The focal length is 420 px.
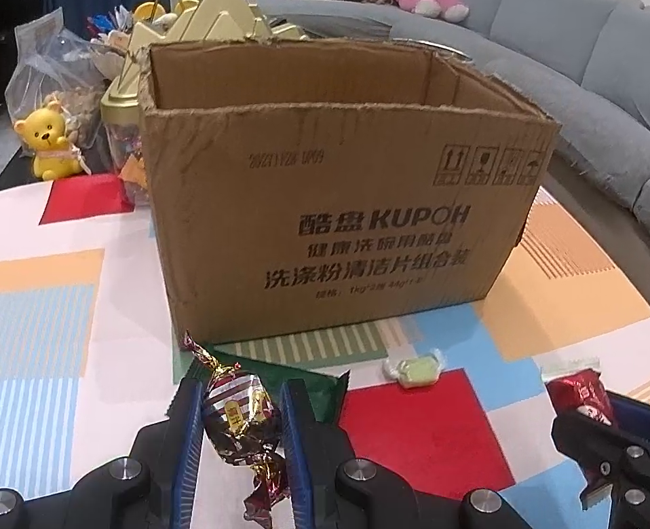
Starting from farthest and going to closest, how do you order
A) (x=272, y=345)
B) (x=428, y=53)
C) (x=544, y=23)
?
(x=544, y=23)
(x=428, y=53)
(x=272, y=345)

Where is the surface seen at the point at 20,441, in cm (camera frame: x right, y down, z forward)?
(-16.8, 10.1, 17.4)

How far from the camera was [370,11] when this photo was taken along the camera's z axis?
1.81m

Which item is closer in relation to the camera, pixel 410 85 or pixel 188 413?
pixel 188 413

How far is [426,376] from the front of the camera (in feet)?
0.80

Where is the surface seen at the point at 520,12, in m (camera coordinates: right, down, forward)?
(1.041, -1.237, 1.648)

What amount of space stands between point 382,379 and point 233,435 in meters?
0.16

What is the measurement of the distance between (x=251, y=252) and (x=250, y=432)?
11.3 cm

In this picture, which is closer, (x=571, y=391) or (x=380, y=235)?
(x=571, y=391)

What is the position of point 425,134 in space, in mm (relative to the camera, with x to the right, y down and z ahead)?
(49, -61, 188)

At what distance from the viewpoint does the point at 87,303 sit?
0.857 feet

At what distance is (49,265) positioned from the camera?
284 millimetres

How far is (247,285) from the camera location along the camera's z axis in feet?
0.72

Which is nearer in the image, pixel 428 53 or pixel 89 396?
pixel 89 396

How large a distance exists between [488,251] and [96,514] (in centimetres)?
26.6

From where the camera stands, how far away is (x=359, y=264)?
23.6cm

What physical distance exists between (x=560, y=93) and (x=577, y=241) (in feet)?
2.70

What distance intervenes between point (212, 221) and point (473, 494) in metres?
0.15

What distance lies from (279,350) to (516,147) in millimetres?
187

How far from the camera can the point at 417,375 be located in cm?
24.2

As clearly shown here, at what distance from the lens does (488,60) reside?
4.008 feet

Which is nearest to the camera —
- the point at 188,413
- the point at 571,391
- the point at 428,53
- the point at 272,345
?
the point at 188,413

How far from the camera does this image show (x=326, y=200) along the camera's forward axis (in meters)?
0.20
